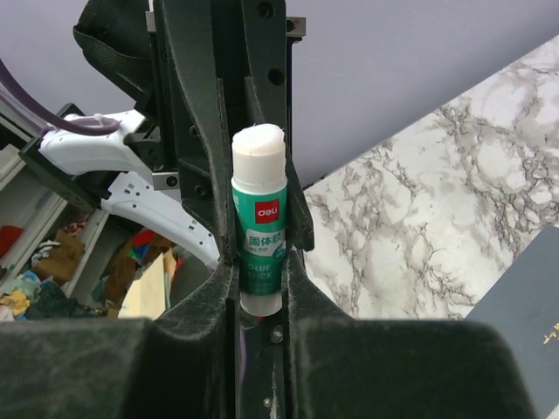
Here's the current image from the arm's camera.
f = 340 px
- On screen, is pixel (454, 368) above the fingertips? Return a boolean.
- False
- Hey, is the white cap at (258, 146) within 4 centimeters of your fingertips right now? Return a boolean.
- False
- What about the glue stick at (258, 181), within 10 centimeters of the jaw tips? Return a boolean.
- True
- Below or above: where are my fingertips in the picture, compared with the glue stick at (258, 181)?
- Below
